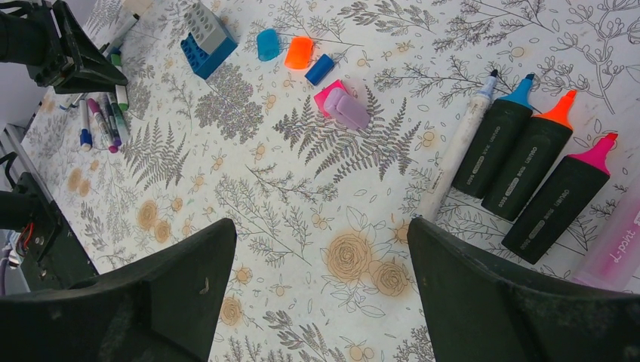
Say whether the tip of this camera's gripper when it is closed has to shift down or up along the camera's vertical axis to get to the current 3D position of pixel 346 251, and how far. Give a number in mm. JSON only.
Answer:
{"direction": "down", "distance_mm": 40}

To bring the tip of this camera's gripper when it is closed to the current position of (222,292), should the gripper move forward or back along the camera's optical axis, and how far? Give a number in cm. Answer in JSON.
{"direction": "back", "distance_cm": 1.8}

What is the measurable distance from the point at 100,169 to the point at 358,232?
0.44 m

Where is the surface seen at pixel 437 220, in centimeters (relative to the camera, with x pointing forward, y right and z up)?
(25.8, 9.0, -2.8)

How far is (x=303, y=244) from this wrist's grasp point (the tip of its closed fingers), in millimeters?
166

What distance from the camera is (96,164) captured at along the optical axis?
20.19 inches

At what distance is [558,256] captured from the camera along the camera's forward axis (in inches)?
8.54

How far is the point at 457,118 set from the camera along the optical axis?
0.880ft

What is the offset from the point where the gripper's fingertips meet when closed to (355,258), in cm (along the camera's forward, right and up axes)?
(13.3, 2.9, -4.5)

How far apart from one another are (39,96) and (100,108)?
1.103 feet

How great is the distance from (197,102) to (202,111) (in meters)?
0.02

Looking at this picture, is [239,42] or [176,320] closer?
[176,320]

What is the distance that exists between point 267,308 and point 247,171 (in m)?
0.14

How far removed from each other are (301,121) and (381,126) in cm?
8.8

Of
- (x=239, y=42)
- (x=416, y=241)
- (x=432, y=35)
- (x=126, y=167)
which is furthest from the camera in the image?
(x=126, y=167)

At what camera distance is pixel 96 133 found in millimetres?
535

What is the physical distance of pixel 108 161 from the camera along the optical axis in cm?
49.9

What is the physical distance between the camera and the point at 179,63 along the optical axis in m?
0.47

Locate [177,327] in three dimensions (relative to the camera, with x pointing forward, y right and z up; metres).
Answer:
(0.091, -0.041, -0.040)

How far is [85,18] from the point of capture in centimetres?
68.8

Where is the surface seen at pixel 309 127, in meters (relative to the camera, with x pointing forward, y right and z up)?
(0.336, -0.014, 0.058)

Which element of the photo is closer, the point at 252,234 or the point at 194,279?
the point at 194,279

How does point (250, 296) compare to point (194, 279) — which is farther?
point (250, 296)

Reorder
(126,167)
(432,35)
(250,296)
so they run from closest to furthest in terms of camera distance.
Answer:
(432,35) < (250,296) < (126,167)

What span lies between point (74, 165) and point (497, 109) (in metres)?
0.63

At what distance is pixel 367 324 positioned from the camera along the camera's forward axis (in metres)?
0.27

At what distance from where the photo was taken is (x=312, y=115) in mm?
337
